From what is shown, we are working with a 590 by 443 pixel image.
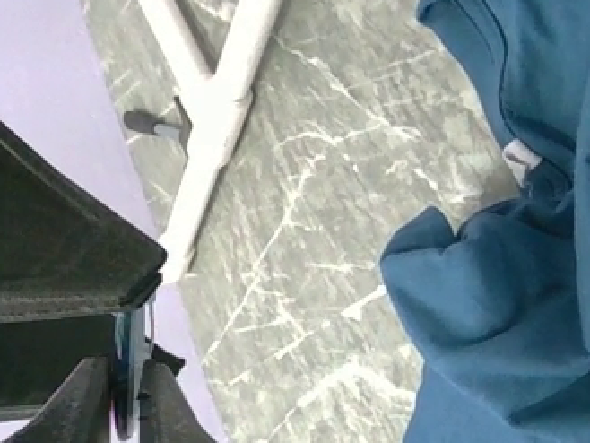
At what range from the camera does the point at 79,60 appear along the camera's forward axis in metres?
0.83

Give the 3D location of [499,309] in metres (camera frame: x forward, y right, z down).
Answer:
(0.289, 0.071, 0.032)

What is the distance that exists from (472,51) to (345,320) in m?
0.20

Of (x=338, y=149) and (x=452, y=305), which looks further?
(x=338, y=149)

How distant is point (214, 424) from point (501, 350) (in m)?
0.49

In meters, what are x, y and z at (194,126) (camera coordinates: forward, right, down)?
(0.573, -0.075, -0.069)

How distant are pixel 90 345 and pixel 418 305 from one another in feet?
0.51

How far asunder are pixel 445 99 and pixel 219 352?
37.7cm

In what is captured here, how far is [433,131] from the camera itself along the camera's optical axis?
40.5 centimetres

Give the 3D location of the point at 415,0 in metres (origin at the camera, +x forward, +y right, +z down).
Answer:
(0.399, 0.056, -0.105)

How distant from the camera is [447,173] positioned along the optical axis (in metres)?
0.40

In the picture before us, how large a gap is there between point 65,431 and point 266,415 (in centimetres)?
55.3

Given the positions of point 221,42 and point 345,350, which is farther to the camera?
point 221,42

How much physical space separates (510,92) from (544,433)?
138mm

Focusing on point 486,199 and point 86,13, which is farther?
point 86,13

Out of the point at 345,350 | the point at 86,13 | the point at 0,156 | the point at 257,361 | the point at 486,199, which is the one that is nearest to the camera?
the point at 0,156

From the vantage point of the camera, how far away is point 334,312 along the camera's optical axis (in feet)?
1.69

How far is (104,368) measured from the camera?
138 millimetres

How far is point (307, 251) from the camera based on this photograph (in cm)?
53.1

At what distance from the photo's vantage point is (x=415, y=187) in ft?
1.39

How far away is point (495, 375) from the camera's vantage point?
285mm

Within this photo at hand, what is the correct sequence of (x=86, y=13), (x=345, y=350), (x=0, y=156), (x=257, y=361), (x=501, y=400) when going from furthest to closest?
(x=86, y=13) → (x=257, y=361) → (x=345, y=350) → (x=501, y=400) → (x=0, y=156)

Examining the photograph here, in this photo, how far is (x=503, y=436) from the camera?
39.3 centimetres
